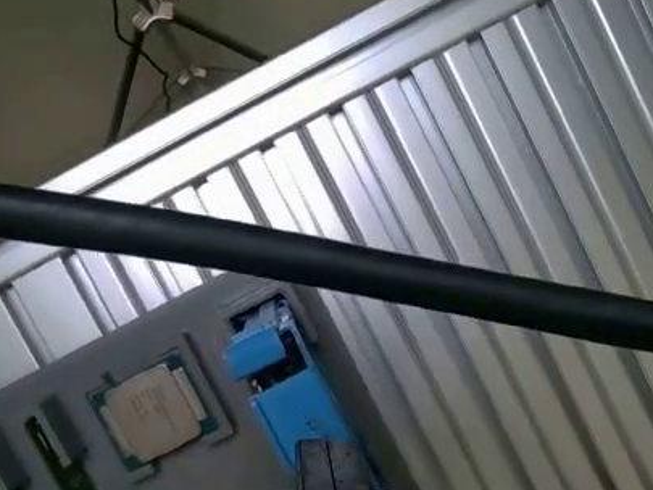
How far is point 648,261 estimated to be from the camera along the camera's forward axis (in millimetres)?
348

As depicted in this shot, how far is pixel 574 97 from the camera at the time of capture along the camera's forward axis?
347mm

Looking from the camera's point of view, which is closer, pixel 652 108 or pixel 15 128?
pixel 652 108

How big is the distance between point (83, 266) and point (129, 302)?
0.106 feet

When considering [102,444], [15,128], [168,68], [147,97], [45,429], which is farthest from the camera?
[15,128]

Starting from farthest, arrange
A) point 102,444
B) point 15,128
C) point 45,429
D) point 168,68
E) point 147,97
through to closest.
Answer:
1. point 15,128
2. point 147,97
3. point 168,68
4. point 102,444
5. point 45,429

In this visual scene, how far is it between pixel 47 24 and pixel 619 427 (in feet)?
3.867

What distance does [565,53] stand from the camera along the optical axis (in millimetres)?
349

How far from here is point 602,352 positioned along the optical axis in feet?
1.136

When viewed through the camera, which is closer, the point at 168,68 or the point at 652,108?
the point at 652,108

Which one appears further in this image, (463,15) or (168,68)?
(168,68)

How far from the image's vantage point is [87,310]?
32.9 cm

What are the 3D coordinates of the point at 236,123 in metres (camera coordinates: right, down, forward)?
(-0.048, -0.063, 0.336)

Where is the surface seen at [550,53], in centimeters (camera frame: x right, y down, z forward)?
(11.6, -9.9, 34.7)

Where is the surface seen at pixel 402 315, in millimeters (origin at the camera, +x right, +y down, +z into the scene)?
(40, 38, 339)

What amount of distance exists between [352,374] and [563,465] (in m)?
0.127

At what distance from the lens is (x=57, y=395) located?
31.8cm

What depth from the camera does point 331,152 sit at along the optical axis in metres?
0.339

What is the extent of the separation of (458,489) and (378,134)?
196 mm

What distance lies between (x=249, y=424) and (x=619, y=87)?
0.262 m

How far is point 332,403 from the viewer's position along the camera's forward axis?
0.584 ft

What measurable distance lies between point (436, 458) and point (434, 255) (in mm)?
110

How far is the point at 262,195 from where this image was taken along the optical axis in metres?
0.336
